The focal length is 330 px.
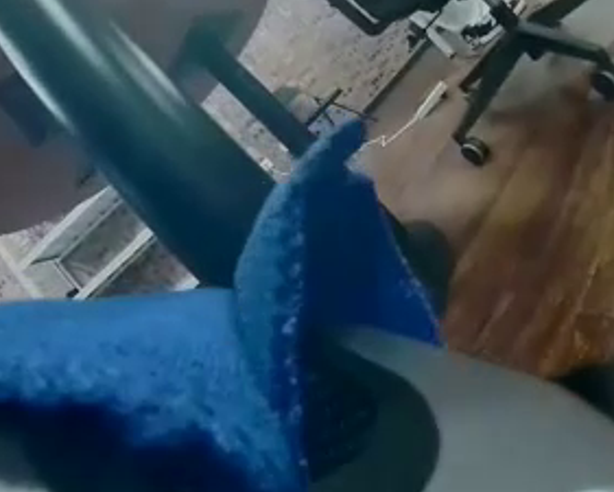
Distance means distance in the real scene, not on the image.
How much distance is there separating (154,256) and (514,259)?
264.5 cm

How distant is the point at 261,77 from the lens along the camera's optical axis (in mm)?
2704

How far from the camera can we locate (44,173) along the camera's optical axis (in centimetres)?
61.2

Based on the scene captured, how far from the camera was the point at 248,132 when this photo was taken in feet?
8.917

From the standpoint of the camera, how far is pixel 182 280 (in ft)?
8.881

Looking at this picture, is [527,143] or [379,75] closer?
[527,143]

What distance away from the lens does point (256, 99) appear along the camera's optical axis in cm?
75.6

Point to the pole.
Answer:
(64, 49)

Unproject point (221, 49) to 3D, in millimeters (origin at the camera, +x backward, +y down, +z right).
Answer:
(-705, -488, -206)

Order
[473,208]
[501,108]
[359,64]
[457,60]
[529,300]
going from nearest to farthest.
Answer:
[529,300] < [473,208] < [501,108] < [457,60] < [359,64]

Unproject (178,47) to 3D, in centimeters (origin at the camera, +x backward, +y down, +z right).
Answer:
(-62.7, -45.4, -29.5)

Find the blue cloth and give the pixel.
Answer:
(193, 355)

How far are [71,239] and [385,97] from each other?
3.093 meters

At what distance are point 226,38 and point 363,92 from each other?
2.477 meters

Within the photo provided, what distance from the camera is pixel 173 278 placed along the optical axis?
8.853ft

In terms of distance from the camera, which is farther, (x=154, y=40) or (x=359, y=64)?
(x=359, y=64)

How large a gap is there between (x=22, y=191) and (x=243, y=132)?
2293 mm

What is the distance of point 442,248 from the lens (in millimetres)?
731

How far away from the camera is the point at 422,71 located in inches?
109.13
